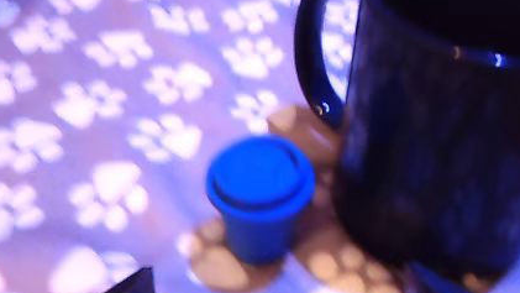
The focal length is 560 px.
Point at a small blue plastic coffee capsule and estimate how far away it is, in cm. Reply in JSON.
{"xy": [260, 178], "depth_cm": 18.2}
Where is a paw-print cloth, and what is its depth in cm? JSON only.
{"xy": [37, 150], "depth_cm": 24.5}
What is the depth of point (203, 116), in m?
0.262
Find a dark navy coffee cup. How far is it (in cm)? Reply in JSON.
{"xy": [499, 42], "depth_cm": 21.1}
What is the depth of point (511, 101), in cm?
14.4
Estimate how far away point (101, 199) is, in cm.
22.5
